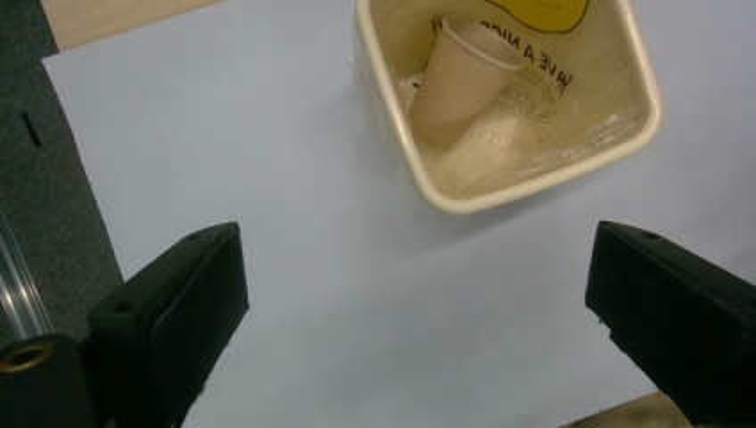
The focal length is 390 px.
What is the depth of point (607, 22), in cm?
23.6
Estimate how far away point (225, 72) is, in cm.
35.8
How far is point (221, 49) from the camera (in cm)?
35.7
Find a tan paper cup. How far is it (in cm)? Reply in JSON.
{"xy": [473, 63], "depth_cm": 27.1}
